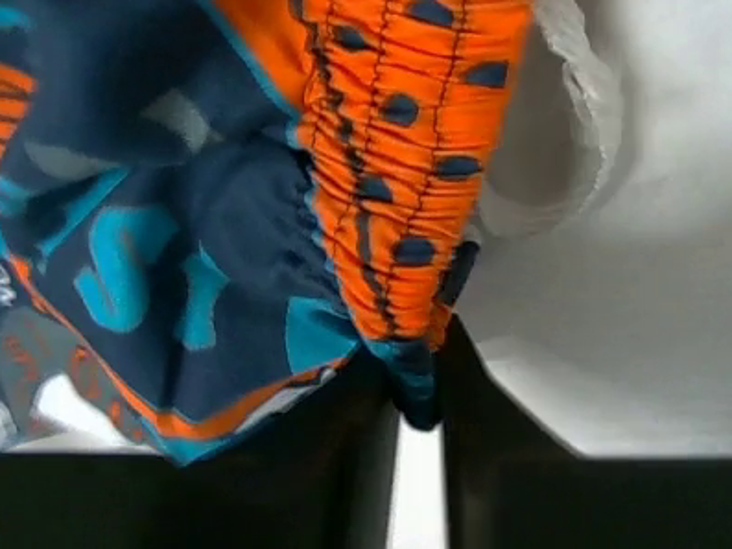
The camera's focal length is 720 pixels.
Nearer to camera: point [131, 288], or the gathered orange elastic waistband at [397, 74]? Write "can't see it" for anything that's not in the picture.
The gathered orange elastic waistband at [397, 74], by the look of it.
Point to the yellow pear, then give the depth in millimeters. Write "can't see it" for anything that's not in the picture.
can't see it
